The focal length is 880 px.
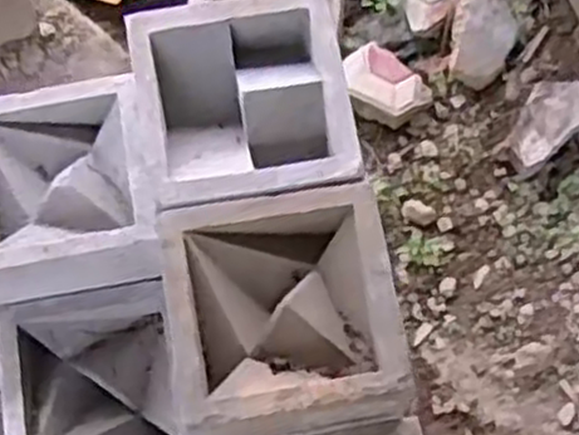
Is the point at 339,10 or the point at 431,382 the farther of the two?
the point at 339,10

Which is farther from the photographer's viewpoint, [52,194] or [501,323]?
[501,323]

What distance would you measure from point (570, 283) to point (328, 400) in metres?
0.814

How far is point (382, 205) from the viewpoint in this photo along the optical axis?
4.881 ft

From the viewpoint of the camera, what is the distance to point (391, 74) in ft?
4.977

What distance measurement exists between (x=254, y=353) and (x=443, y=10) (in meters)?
0.957

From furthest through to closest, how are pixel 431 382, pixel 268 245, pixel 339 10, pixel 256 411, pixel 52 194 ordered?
pixel 339 10 → pixel 431 382 → pixel 52 194 → pixel 268 245 → pixel 256 411

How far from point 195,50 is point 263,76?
0.069 metres

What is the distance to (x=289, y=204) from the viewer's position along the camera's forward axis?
31.83 inches

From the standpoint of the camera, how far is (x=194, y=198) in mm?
797

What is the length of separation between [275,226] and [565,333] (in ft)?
2.478

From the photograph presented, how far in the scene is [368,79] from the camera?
152.2cm

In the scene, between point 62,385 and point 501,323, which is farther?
point 501,323

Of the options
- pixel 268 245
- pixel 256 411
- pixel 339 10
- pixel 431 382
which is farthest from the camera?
pixel 339 10

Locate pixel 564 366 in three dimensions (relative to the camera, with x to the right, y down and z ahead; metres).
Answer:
(0.432, 0.234, 1.375)

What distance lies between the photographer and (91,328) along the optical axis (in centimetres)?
96.6

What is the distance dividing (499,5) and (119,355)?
95.1 cm

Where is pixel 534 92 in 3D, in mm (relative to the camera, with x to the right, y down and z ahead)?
(405, -206, 1477)

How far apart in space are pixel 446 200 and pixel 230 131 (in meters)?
0.694

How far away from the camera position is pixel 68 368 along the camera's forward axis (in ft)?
3.136

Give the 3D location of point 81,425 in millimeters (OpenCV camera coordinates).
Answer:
(-223, 223, 938)

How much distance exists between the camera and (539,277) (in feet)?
4.709

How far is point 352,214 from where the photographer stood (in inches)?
31.05
